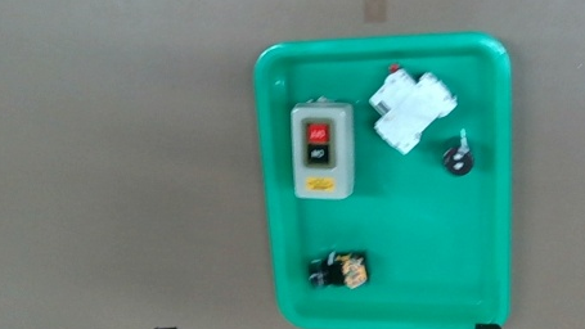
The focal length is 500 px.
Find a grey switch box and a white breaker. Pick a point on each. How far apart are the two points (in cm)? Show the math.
Grey switch box: pixel (324, 151), depth ~ 50.0 cm
White breaker: pixel (412, 109), depth ~ 49.2 cm
Difference across the image ~ 9.6 cm
Depth difference = 50.0 - 49.2 = 0.8 cm
Straight-line distance = sqrt(difference across the image**2 + depth difference**2) = sqrt(9.6**2 + 0.8**2) = 9.6 cm
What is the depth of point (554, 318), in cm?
55.3
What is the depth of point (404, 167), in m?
0.54
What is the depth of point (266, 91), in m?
0.52
